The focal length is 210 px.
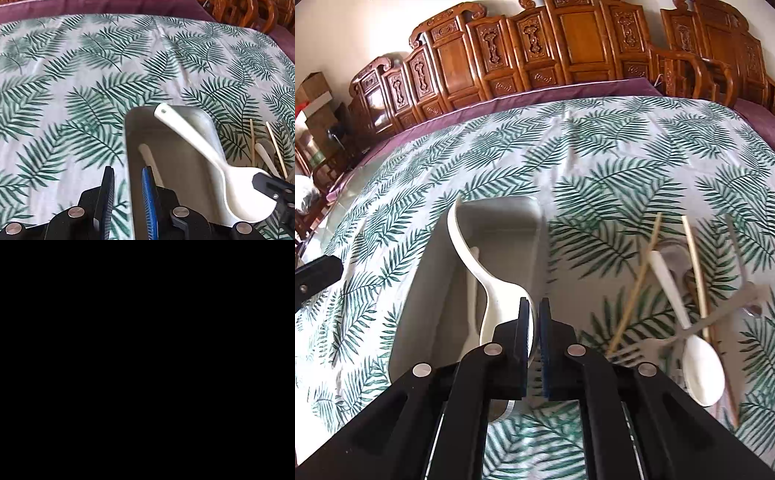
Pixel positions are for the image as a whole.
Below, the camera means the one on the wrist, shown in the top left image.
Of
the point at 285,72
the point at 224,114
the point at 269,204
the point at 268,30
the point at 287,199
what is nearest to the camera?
the point at 287,199

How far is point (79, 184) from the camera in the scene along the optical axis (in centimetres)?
24.6

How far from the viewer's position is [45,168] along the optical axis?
0.819 feet

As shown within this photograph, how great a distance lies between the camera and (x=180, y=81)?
1.319 ft

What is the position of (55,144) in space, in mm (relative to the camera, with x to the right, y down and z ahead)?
(-132, 35, 276)

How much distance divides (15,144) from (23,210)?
0.343 ft

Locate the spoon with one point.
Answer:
(196, 137)

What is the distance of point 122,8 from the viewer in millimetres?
876

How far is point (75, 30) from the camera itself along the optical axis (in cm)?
48.1

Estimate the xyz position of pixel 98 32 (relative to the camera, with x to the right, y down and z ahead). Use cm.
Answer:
(-12.3, -22.4, 48.5)

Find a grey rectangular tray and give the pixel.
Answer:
[134,148]

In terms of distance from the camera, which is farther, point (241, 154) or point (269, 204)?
point (241, 154)

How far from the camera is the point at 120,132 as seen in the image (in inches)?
12.08

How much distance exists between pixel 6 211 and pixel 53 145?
4.64 inches

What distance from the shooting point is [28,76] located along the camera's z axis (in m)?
0.355

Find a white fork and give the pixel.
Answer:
(149, 162)

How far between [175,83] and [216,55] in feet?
0.612

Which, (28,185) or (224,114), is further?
(224,114)

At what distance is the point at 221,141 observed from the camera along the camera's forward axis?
32.5cm

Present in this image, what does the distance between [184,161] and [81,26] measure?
0.442 metres
